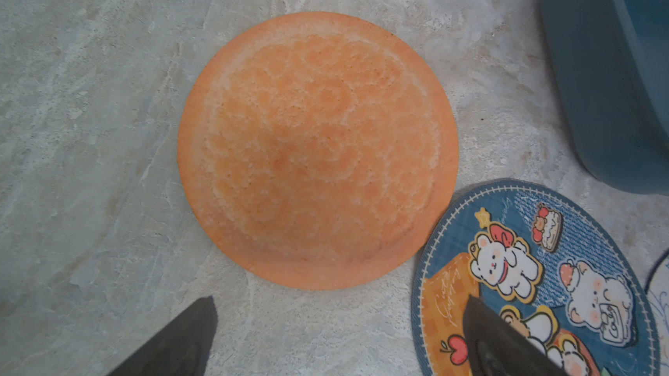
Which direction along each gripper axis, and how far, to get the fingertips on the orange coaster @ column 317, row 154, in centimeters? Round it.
left: 2; up: 0; forward: 10
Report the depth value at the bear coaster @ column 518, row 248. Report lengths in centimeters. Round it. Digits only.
19
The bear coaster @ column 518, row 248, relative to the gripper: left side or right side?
right
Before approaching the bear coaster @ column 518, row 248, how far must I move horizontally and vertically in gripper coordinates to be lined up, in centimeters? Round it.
right: 13; down: 6
